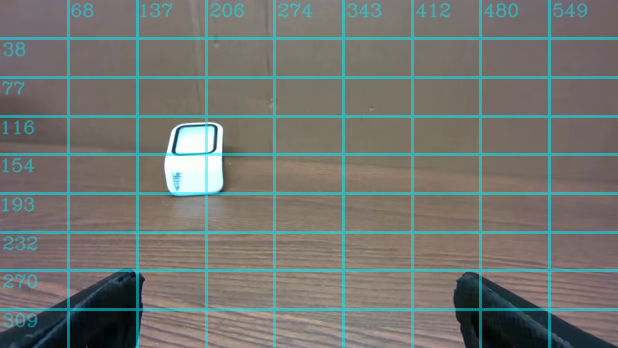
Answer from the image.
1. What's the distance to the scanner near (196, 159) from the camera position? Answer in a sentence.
From the lens, the scanner near (196, 159) is about 0.503 m away.
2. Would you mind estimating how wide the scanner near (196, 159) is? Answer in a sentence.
The physical width of the scanner near (196, 159) comes out to 0.092 m.
